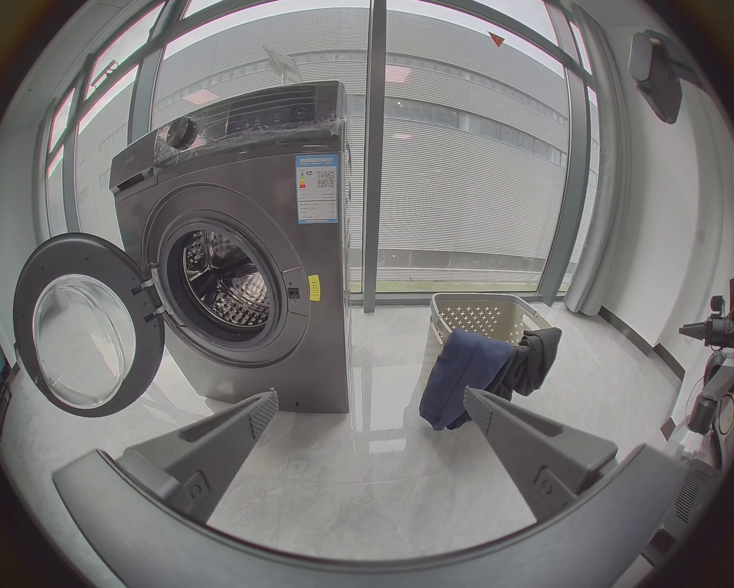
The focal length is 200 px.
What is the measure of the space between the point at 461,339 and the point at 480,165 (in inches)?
43.51

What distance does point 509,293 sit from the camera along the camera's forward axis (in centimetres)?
135.4

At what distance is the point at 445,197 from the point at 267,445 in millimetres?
1393

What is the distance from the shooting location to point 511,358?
0.435m

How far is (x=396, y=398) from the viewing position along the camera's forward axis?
67.3 centimetres

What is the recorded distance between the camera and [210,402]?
0.578 meters

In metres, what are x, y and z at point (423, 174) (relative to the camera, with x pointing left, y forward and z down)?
(-0.314, 0.973, -0.657)

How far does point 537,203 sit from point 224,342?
6.084ft

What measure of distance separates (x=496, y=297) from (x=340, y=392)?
0.627 metres

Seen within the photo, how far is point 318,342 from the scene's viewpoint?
43.8cm

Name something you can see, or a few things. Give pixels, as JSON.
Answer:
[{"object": "steel drum", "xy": [221, 280]}]

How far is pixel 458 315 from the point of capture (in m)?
0.682

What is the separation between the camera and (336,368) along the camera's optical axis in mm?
484

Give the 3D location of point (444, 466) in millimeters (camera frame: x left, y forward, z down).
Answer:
(-227, 446, 506)

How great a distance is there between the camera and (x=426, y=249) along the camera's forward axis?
3.881 feet

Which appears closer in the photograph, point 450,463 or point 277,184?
point 277,184

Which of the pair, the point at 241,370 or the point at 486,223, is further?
the point at 486,223

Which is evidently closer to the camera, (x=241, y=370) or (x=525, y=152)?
(x=241, y=370)
